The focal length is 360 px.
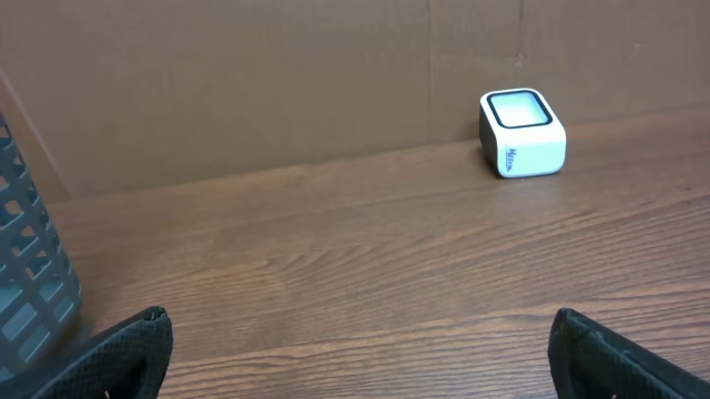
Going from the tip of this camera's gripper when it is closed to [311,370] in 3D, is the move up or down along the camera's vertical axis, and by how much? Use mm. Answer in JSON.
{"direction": "down", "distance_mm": 94}

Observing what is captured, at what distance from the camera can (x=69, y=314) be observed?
29.5 centimetres

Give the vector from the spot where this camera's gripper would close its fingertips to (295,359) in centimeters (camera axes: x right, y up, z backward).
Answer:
(-4.7, -9.0, -18.4)

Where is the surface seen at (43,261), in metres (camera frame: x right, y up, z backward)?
(-0.251, -0.049, -0.286)

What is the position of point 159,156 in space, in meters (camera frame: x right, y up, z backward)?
(-0.334, 0.074, -0.606)

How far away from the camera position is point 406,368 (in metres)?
0.261

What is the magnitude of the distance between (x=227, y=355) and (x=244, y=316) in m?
0.041

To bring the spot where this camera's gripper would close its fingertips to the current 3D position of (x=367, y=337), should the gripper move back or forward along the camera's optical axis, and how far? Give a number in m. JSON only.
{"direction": "forward", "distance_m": 0.194}

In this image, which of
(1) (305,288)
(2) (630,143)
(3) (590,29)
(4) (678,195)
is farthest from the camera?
(3) (590,29)

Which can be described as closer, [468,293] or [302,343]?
[302,343]

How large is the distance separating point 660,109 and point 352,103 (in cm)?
53.8

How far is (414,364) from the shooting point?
0.864 feet

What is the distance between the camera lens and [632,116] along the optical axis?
1.996ft

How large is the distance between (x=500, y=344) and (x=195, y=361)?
0.240 m

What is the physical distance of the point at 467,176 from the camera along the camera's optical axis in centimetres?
50.0

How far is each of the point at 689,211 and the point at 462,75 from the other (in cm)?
34.6

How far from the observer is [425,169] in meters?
0.536

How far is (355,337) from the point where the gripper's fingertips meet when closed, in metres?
0.211

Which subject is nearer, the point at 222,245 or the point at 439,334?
the point at 439,334

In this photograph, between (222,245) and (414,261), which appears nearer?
(414,261)

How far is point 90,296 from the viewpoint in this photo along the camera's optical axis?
1.242 ft

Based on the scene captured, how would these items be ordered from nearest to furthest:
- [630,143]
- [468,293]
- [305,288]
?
[468,293] < [305,288] < [630,143]

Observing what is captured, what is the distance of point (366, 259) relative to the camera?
0.373m

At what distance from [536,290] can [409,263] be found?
0.115 meters

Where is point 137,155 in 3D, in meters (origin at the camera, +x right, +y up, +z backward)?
(-0.371, 0.075, -0.603)

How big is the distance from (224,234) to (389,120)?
32.4 cm

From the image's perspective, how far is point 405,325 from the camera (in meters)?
0.295
